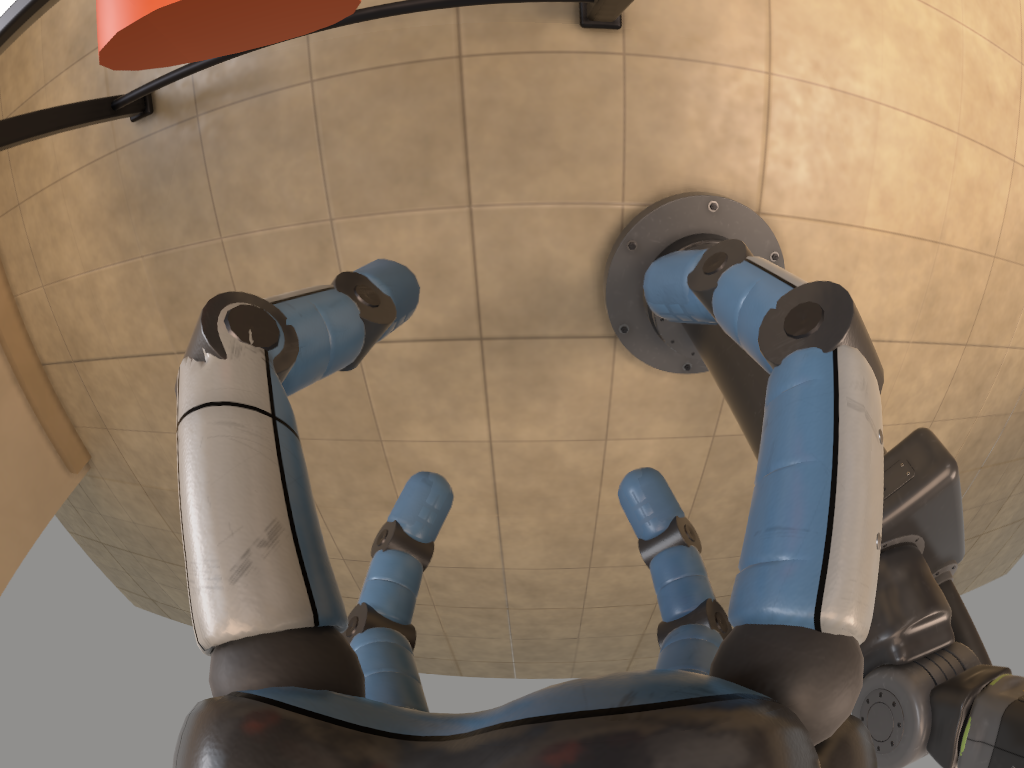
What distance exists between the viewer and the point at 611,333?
1.173m

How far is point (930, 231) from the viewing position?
91.2cm

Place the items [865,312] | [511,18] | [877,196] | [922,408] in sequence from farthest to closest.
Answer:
[922,408]
[865,312]
[877,196]
[511,18]

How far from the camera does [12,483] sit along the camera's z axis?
1.140 meters

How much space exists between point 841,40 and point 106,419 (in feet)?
9.367

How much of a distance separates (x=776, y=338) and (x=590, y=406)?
4.122ft

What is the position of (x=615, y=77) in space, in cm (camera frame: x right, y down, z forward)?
(22.3, -65.9, 82.2)

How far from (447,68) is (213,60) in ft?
1.711

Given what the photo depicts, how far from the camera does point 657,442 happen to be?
1372 millimetres

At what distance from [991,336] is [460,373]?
1987 millimetres

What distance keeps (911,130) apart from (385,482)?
196.8 centimetres

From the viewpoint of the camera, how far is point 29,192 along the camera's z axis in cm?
89.3

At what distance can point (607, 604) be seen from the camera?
1931 mm

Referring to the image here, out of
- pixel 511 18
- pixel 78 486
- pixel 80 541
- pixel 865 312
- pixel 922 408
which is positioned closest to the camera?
pixel 511 18

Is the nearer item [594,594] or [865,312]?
[865,312]

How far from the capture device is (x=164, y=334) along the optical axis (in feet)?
3.994

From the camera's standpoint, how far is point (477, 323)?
117.3 centimetres

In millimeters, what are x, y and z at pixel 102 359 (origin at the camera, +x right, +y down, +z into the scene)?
(-1584, -95, 1284)

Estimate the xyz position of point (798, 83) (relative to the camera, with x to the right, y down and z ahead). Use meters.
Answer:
(0.672, -0.705, 0.770)

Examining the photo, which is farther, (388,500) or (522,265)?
(388,500)

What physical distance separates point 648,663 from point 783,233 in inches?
98.83

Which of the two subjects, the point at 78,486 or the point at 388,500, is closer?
the point at 388,500

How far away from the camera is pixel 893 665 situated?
27.2 centimetres
